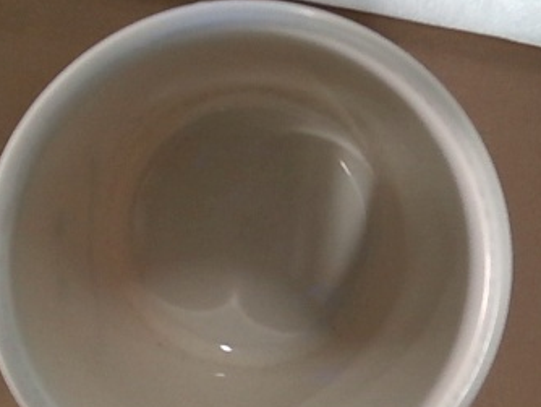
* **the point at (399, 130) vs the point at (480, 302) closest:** The point at (480, 302)
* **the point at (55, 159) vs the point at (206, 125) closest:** The point at (55, 159)
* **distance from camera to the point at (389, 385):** 141 mm
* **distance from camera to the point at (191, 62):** 135 mm
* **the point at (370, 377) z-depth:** 155 mm
